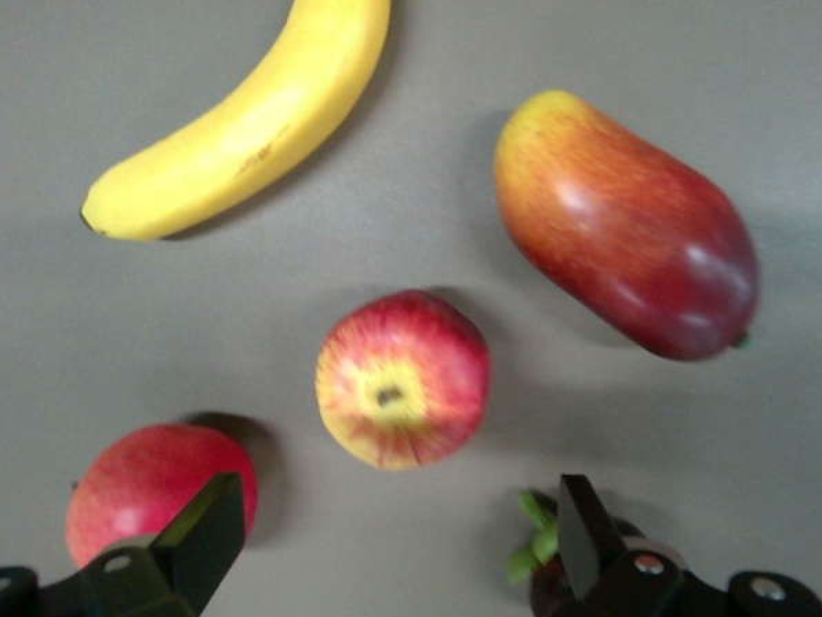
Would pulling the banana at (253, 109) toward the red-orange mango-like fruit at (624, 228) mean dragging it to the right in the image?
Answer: yes
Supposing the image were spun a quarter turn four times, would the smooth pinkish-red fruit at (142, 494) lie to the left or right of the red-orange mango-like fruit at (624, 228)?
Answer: left
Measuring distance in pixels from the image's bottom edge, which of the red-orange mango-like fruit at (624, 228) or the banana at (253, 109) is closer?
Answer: the red-orange mango-like fruit
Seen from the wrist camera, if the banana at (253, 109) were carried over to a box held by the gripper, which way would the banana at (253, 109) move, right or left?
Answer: right
